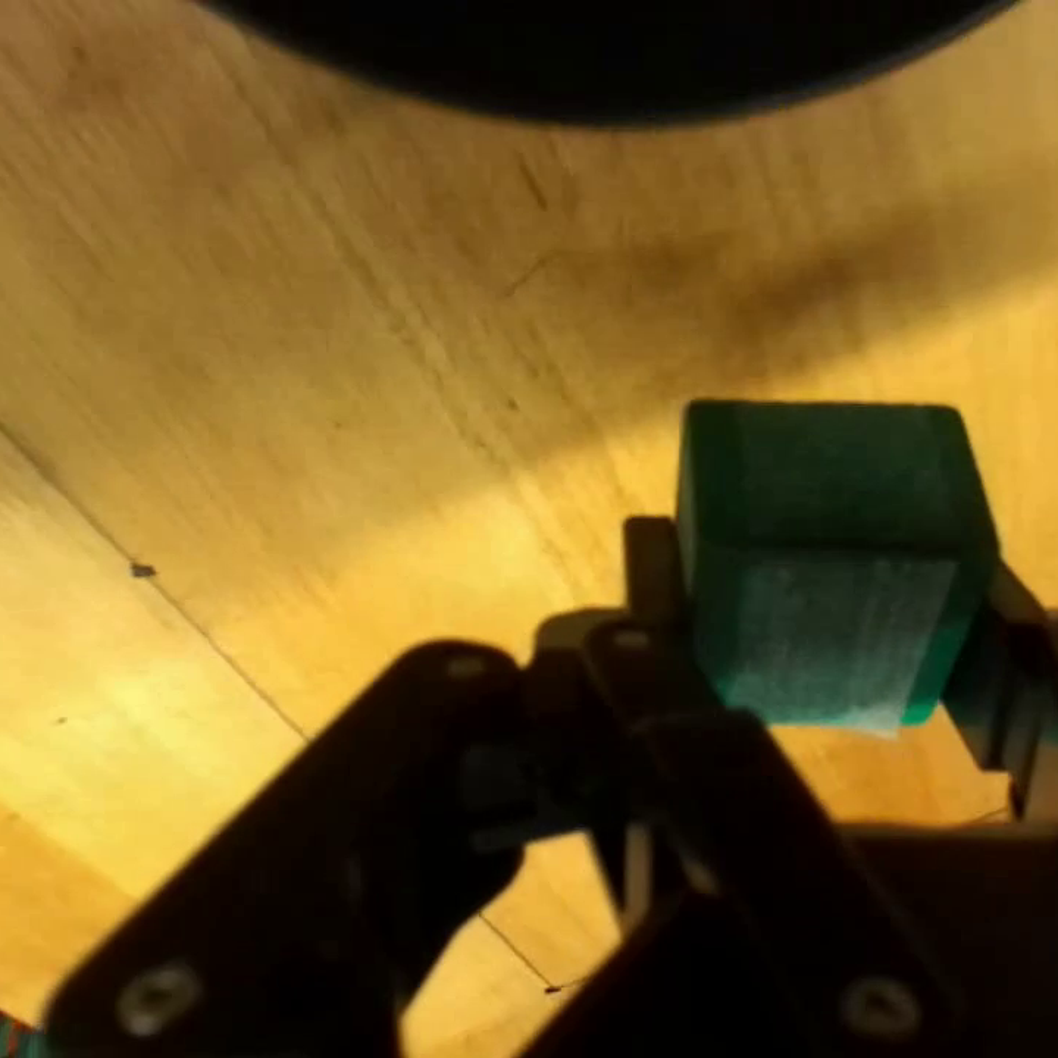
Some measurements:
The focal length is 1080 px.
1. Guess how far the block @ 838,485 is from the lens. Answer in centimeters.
14.2 centimeters
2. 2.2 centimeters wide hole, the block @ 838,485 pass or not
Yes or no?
No
